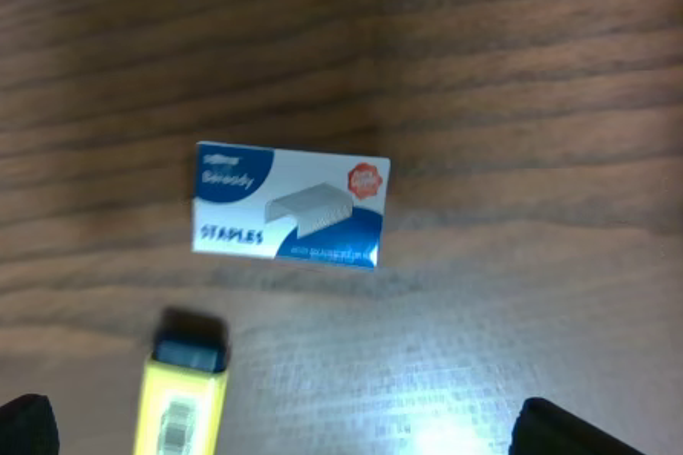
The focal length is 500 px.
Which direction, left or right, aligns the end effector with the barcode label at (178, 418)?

For the barcode label at (178, 418), it's left.

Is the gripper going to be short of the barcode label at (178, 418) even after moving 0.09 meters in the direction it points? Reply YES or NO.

NO

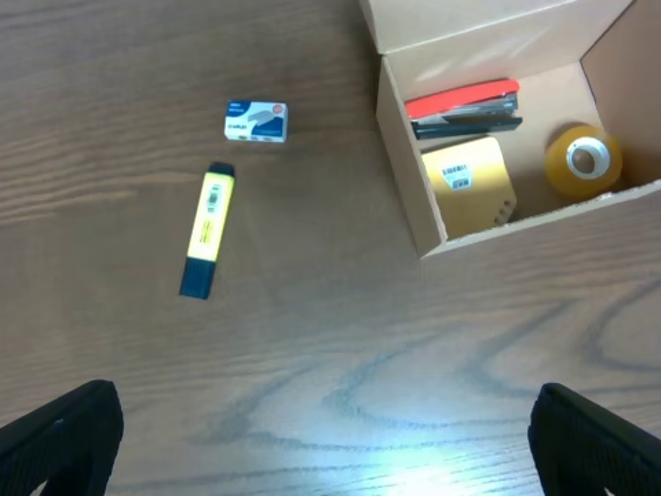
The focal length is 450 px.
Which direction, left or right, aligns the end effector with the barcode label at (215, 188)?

For the barcode label at (215, 188), it's left.

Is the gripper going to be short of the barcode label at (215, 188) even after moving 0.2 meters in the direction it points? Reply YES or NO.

YES

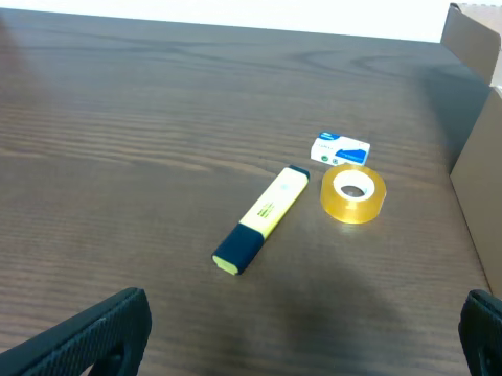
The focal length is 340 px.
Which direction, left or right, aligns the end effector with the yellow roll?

For the yellow roll, it's right.

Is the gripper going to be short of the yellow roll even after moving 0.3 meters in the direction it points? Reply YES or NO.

NO

